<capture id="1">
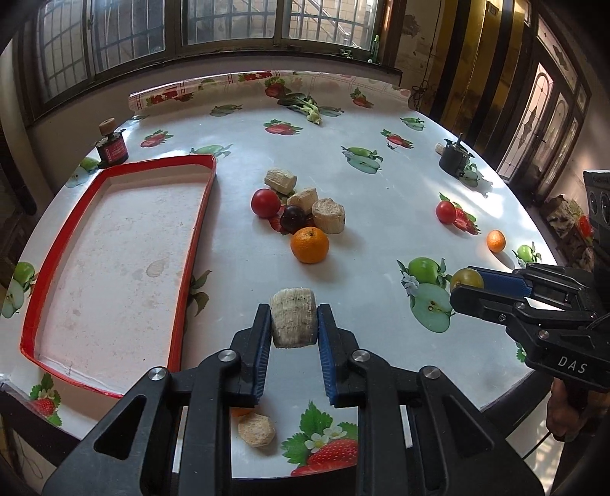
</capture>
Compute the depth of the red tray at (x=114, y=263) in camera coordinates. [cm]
20.2 centimeters
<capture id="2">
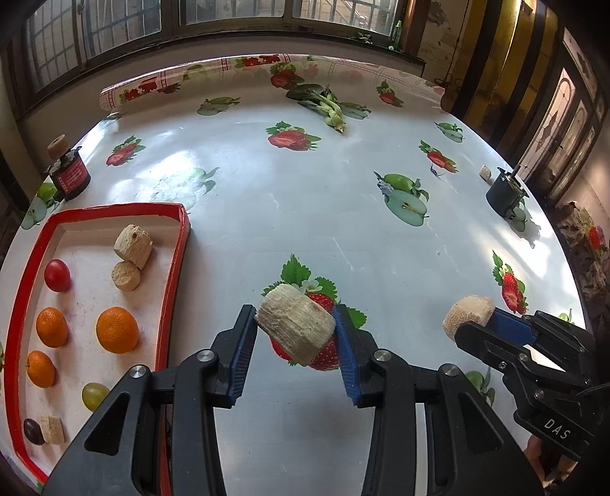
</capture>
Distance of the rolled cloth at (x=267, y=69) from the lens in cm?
40.0 centimeters
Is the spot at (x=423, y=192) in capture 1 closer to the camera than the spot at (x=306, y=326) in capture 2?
no
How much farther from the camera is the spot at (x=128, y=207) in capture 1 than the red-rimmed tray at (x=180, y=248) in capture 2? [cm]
9.1 centimeters
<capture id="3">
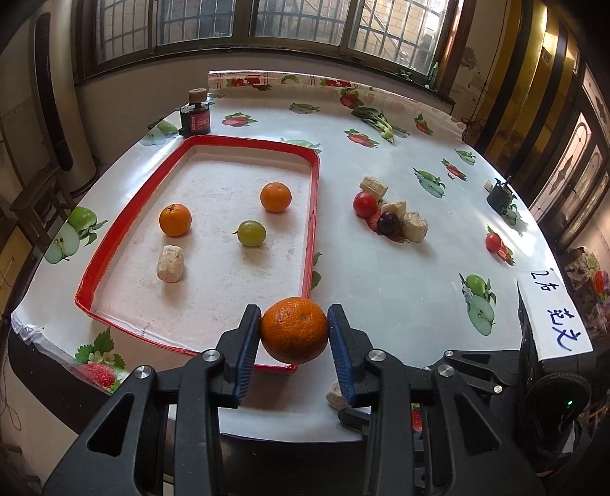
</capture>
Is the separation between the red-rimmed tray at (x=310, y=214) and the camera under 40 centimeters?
yes
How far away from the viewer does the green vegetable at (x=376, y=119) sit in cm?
51.7 centimeters
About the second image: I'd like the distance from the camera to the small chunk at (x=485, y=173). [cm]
32.0 centimeters
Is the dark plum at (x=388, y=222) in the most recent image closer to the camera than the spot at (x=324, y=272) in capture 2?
no
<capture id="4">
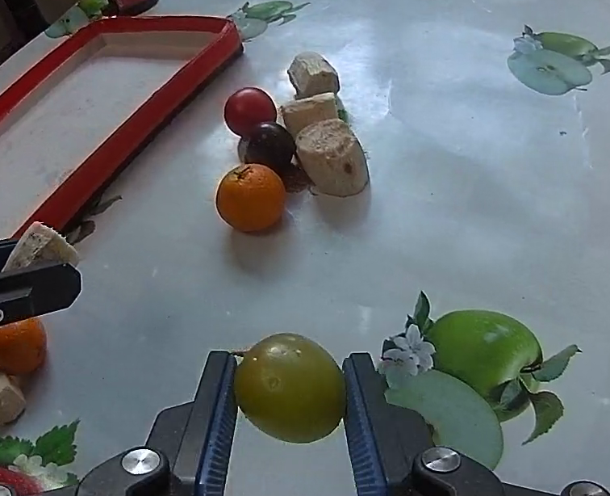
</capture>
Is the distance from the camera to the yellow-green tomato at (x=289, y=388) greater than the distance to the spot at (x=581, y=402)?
no
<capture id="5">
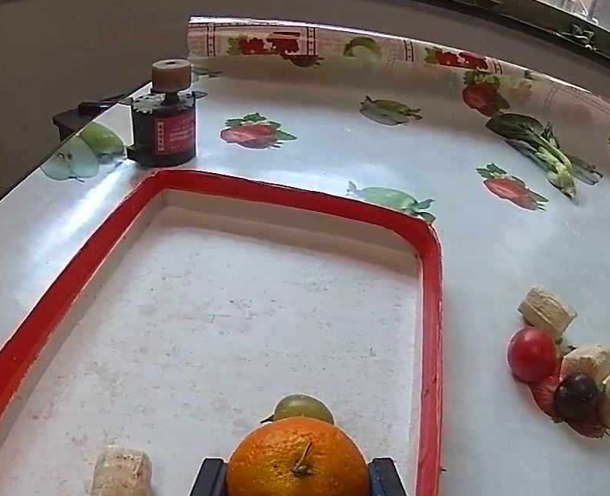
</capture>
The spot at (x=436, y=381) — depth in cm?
21.4 centimeters
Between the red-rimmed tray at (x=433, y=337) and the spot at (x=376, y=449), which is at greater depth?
the red-rimmed tray at (x=433, y=337)
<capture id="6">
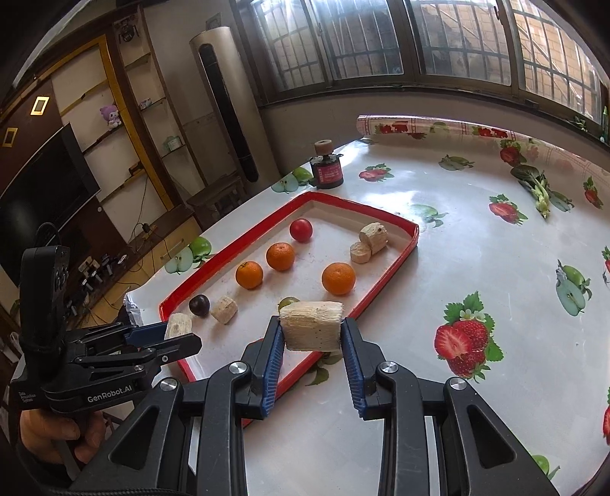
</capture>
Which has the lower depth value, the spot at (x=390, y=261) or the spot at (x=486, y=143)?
the spot at (x=390, y=261)
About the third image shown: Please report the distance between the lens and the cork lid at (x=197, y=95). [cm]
32.2 centimeters
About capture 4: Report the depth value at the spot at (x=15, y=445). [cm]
19.2 centimeters
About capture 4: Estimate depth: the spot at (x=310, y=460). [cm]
17.7 centimeters
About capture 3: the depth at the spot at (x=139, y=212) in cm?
22.9 centimeters
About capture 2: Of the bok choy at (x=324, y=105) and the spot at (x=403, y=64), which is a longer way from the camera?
the spot at (x=403, y=64)
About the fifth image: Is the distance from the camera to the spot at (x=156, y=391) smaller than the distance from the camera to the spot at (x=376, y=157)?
yes
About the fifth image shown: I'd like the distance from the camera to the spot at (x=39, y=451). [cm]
18.3 centimeters
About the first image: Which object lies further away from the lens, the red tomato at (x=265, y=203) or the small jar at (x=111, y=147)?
the small jar
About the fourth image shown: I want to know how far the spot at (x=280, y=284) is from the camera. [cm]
23.2 centimeters
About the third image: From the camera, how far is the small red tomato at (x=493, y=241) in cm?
28.2 centimeters
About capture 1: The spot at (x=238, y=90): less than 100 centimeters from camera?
yes
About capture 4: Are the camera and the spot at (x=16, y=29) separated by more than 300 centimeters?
no
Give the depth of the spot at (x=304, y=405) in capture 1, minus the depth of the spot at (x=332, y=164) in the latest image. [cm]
-25.9 centimeters
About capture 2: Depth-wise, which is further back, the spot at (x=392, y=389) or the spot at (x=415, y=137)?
the spot at (x=415, y=137)
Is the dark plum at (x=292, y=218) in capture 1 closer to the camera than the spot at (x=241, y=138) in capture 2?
yes
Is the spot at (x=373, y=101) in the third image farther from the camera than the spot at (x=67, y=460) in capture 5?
yes
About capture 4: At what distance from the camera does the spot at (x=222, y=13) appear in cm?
44.5 centimeters
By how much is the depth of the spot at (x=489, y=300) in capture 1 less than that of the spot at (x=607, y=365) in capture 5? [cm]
14.5 centimeters
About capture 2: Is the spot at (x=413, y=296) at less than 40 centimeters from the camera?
yes
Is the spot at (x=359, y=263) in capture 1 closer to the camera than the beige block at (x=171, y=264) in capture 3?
no
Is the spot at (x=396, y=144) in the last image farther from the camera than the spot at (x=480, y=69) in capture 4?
yes
